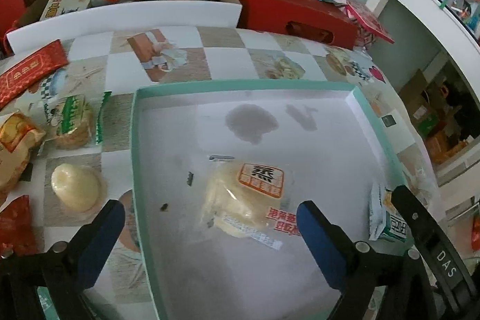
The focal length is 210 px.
(1) Cropping away the half of the image without the red pouch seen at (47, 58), which half would be kept, left or right?
Solution: Left
(2) Is a small rightward camera yaw a good way to centre the red pouch?
Solution: No
